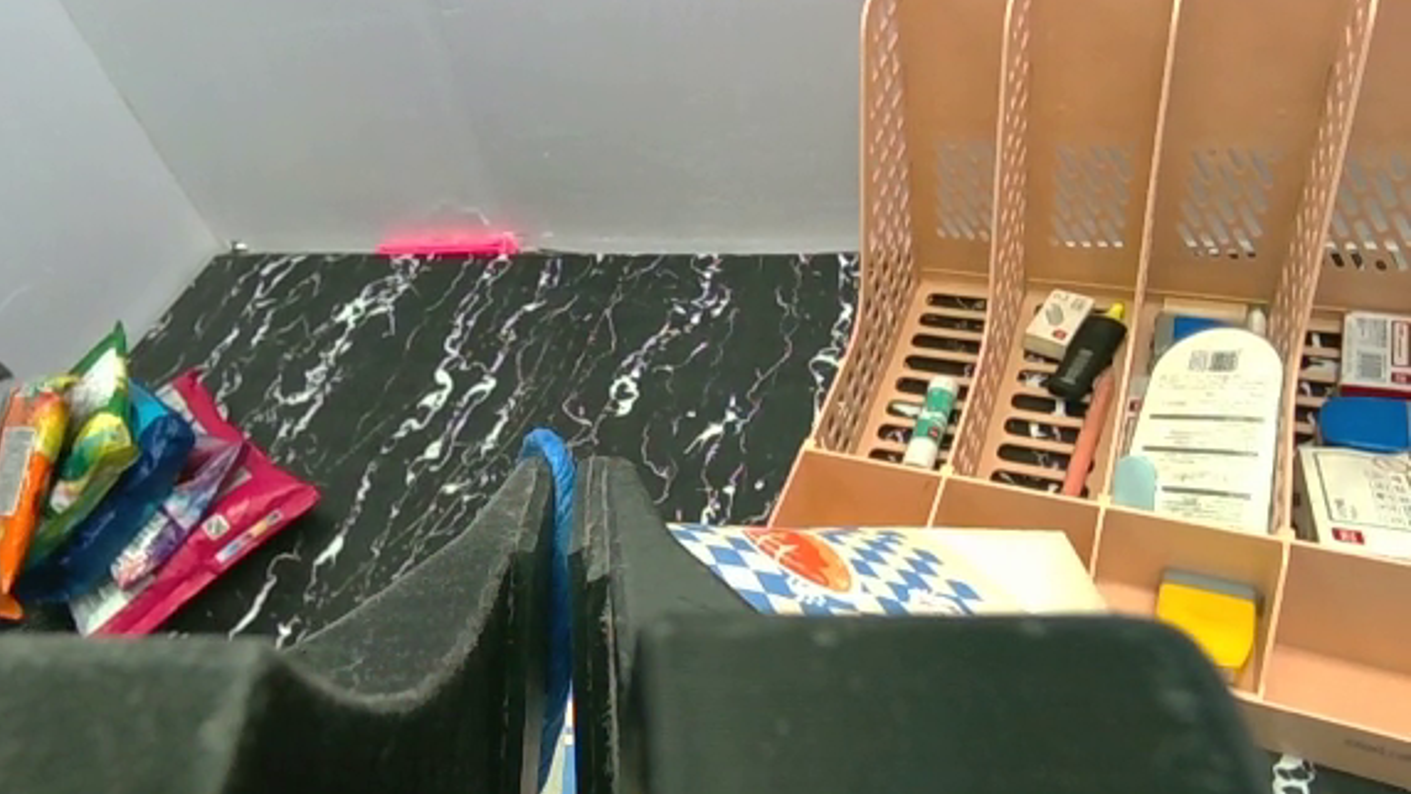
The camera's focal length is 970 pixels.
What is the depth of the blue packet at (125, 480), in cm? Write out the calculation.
Actual span: about 16.1 cm
Edge pixels: (55, 600), (169, 407)
Span in pixels = sqrt((169 - 55)^2 + (600 - 407)^2) = 224 px
Distance from the camera = focal length * actual span / span in pixels = 970 * 16.1 / 224 = 69.7 cm
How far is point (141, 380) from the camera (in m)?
0.95
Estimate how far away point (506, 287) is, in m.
0.91
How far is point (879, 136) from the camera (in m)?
0.61
